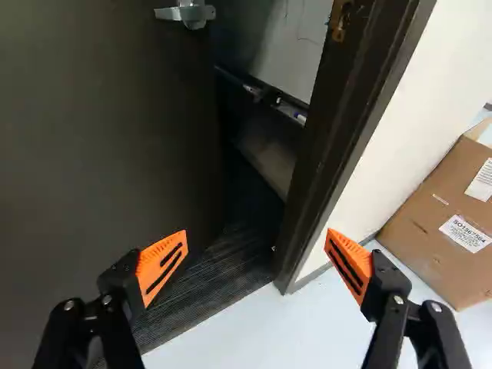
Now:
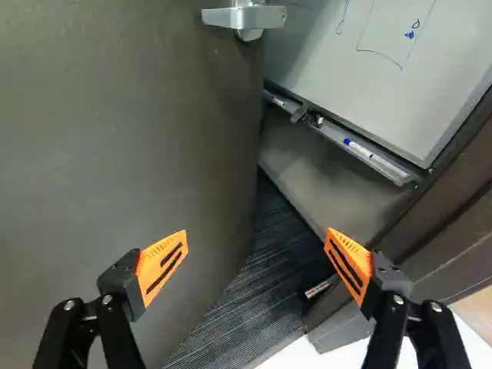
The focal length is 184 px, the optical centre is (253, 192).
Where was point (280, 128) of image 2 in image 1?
[256, 115]
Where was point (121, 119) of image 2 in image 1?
[106, 78]
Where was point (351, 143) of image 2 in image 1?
[299, 116]
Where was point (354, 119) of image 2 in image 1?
[301, 96]
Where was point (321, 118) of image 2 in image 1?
[279, 98]
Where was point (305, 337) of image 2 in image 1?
[272, 283]
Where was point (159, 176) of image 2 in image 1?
[134, 124]
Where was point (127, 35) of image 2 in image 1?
[109, 26]
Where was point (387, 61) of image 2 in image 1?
[315, 46]
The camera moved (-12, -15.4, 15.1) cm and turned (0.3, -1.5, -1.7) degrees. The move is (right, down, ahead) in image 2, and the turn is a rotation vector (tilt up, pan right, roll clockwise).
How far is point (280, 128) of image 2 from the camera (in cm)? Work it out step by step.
Match in image 1: (256, 115)
Lens distortion: small
With the camera's turn undone = (256, 115) rotated by (-0.3, 1.5, 1.7) degrees = (263, 116)
Disparity in x = 263 - 280 = -17 px
Pixels from centre = 263 - 253 = 10 px
Depth = (focal length * move right - pixels from centre * move ahead) / disparity = (184 * (-12) - 10 * 15.1) / (-17) = (-2208 - 151) / (-17) = -2359 / (-17) = 138.8 cm
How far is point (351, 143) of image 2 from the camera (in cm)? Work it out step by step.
Match in image 1: (299, 116)
Lens distortion: small
With the camera's turn undone = (299, 116) rotated by (-0.3, 1.5, 1.7) degrees = (306, 118)
Disparity in x = 306 - 351 = -45 px
Pixels from centre = 306 - 253 = 53 px
Depth = (focal length * move right - pixels from centre * move ahead) / disparity = (184 * (-12) - 53 * 15.1) / (-45) = (-2208 - 800.3) / (-45) = -3008.3 / (-45) = 66.9 cm
